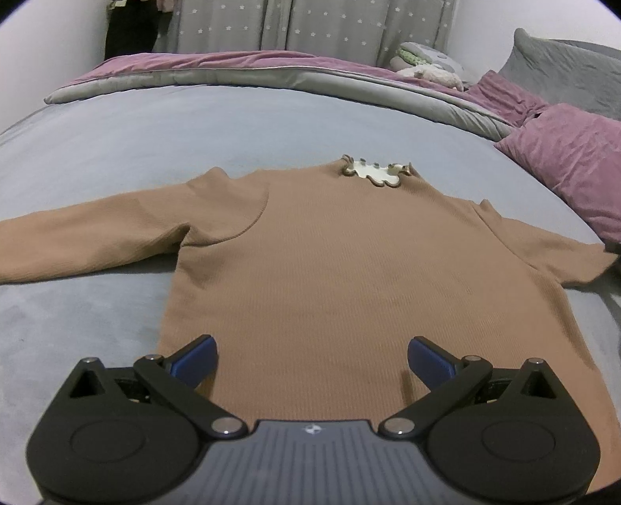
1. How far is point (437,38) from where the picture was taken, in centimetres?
Looks like 178.7 centimetres.
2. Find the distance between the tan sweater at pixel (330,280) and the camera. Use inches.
Looks like 8.4 inches.
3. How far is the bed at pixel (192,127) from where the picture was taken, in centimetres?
It's 44.7 centimetres away.
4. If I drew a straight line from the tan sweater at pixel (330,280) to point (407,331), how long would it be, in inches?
2.6 inches or so.
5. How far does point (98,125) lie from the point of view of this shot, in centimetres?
Depth: 45.4 centimetres.
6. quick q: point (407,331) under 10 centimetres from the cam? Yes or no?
no
